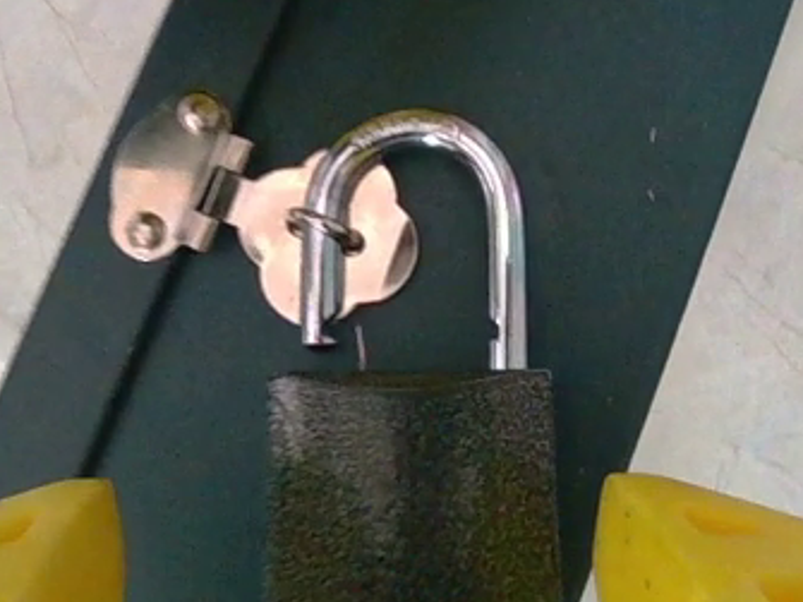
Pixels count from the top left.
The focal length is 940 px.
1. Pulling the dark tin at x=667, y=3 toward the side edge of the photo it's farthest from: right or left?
left
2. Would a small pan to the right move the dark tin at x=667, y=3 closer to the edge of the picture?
no
